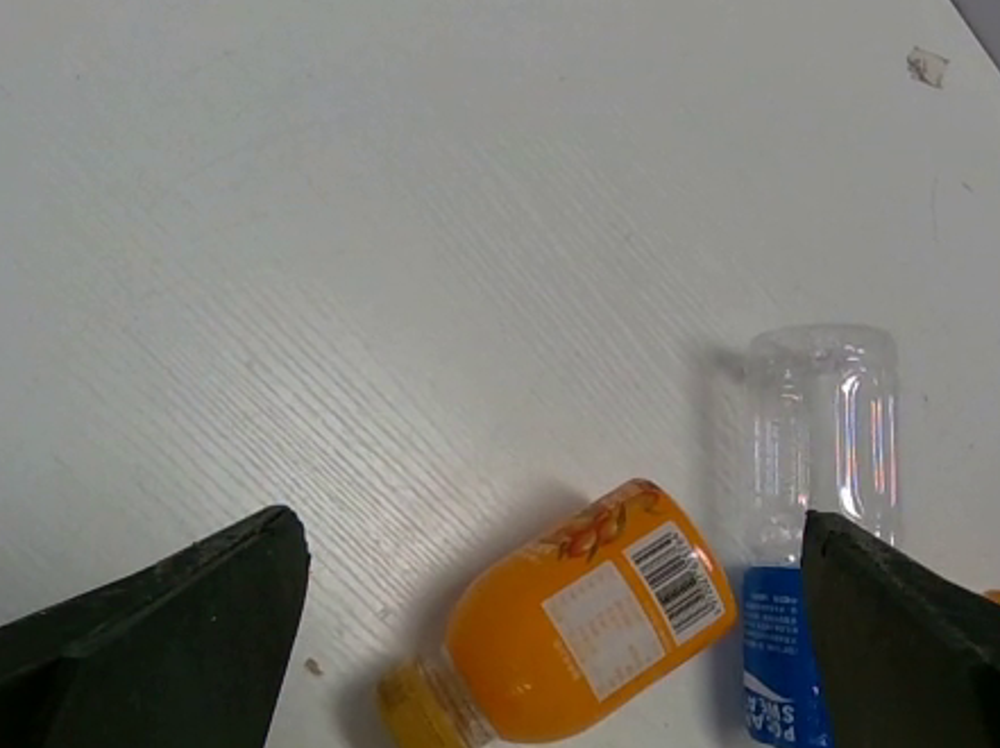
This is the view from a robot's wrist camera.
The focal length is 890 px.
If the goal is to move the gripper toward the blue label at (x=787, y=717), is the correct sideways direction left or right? right
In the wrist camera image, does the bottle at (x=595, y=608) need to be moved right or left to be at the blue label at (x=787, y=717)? right
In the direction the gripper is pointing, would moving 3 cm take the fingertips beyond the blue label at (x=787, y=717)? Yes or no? no
